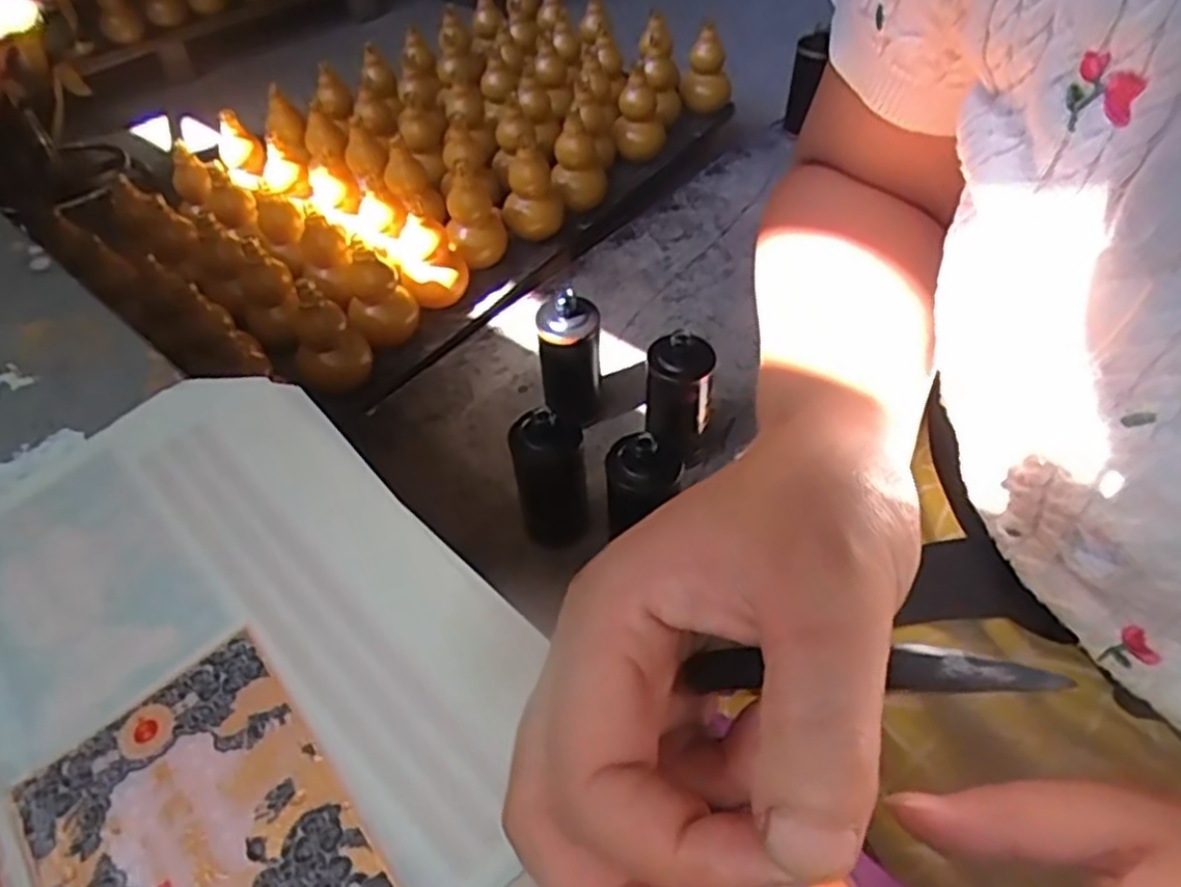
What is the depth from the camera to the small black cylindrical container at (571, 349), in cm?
100.1
